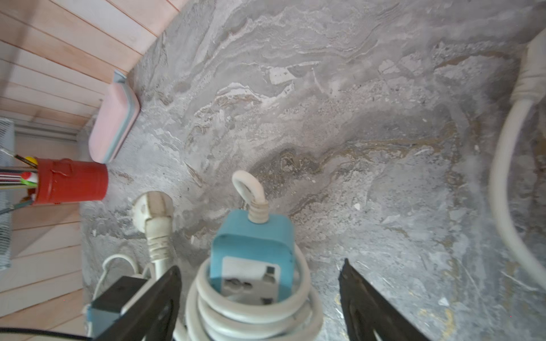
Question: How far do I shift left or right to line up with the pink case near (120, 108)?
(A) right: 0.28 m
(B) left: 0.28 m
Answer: B

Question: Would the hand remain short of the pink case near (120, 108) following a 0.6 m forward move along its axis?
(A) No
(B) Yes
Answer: A

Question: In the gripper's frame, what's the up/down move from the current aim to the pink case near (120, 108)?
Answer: Up: 0.02 m

